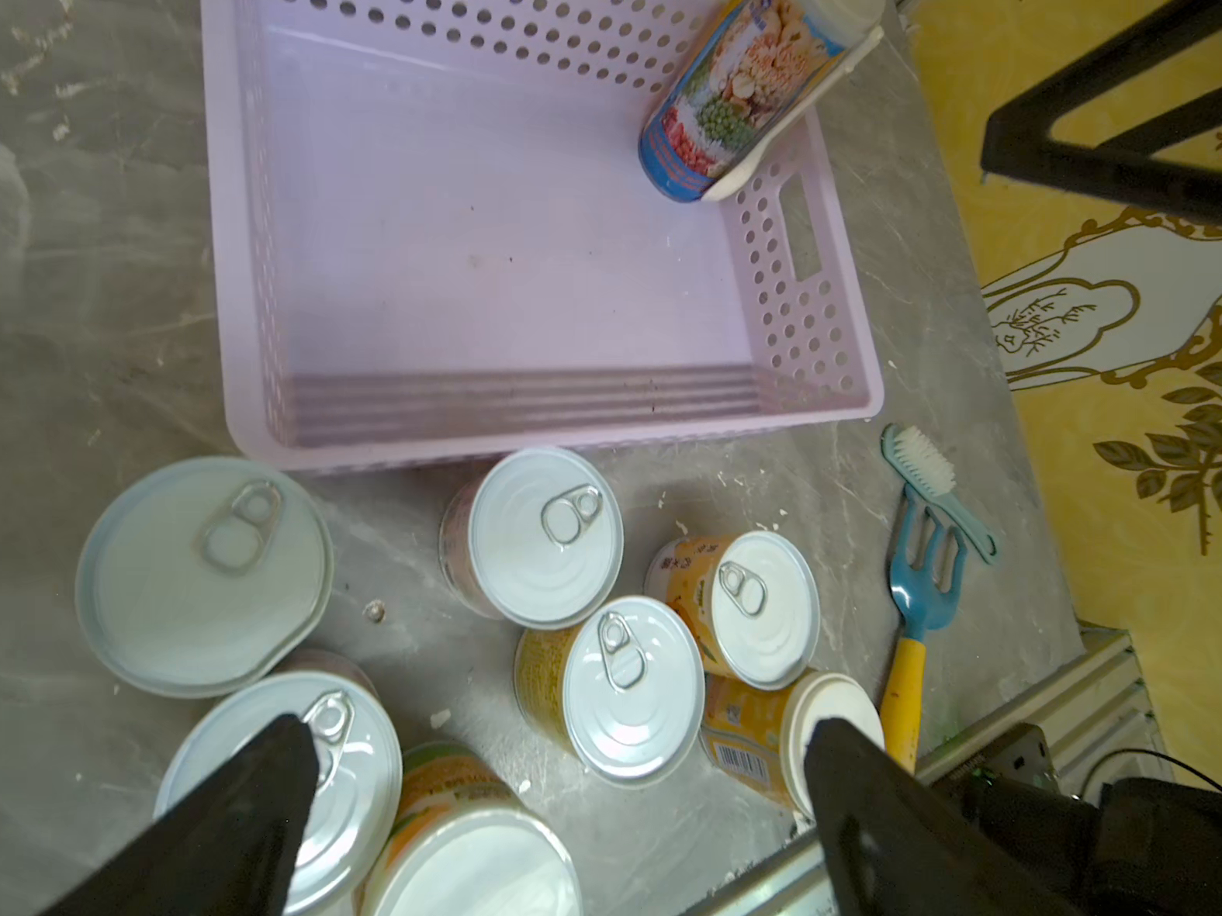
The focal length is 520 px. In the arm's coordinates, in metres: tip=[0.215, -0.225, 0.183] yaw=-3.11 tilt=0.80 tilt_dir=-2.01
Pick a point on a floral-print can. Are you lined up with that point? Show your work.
Floral-print can: at (778, 43)
Spot straight below the gripper: (396, 640)
Gap right in the picture ≈ 0.163 m
Gap up in the picture ≈ 0.292 m
Picture right, in the arm's axes = (cos(yaw), sin(yaw)) = (cos(-3.11), sin(-3.11)) = (-1.000, -0.032)
Picture up, in the arm's axes = (-sin(yaw), cos(yaw)) = (0.032, -1.000)
Move = gap right · picture right + gap up · picture up = 0.163 · (-1.000, -0.032) + 0.292 · (0.032, -1.000) = (-0.154, -0.297) m
Target = tip + move = (0.215, -0.225) + (-0.154, -0.297) = (0.061, -0.522) m
Distance to move = √((-0.154)² + (-0.297)²) = 0.335 m
Lined up (within 0.02 m)? 0.335 ≥ 0.02, so no
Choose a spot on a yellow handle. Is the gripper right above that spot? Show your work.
Yellow handle: at (902, 689)
Spot straight below the gripper: (396, 640)
Gap right in the picture ≈ 0.349 m
Gap up in the picture ≈ -0.045 m
Picture right, in the arm's axes = (cos(yaw), sin(yaw)) = (cos(-3.11), sin(-3.11)) = (-1.000, -0.032)
Picture up, in the arm's axes = (-sin(yaw), cos(yaw)) = (0.032, -1.000)
Move = gap right · picture right + gap up · picture up = 0.349 · (-1.000, -0.032) + (-0.045) · (0.032, -1.000) = (-0.350, 0.034) m
Target = tip + move = (0.215, -0.225) + (-0.350, 0.034) = (-0.135, -0.191) m
Distance to move = √((-0.350)² + 0.034²) = 0.352 m
Lined up (within 0.02 m)? 0.352 ≥ 0.02, so no
